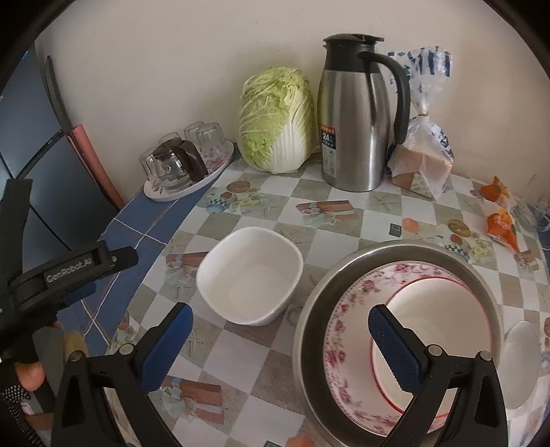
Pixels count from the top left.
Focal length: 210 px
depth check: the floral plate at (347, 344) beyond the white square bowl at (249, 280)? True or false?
False
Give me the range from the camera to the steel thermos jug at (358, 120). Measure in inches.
Roughly 10.5 in
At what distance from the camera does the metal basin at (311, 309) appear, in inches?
Roughly 7.5 in
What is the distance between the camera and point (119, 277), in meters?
Roughly 0.327 m
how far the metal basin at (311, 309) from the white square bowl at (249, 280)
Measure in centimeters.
Roughly 11.2 cm
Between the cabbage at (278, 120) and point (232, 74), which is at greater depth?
Point (232, 74)
